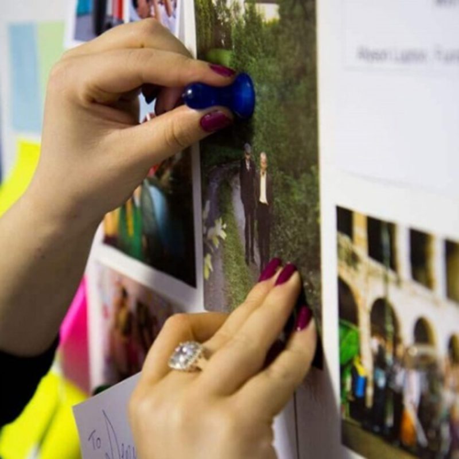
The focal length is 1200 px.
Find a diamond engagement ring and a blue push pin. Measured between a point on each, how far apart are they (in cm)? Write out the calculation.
Diamond engagement ring: pixel (188, 357), depth ≈ 48.7 cm
Blue push pin: pixel (224, 96), depth ≈ 51.9 cm
Gap across the image ≈ 11.0 cm
Depth gap = 51.9 - 48.7 = 3.2 cm
Total distance = √(gap across the image² + depth gap²) = √(11.0² + 3.2²) = 11.5 cm
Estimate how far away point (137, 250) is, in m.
0.64
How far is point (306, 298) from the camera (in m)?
0.50
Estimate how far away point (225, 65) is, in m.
0.53
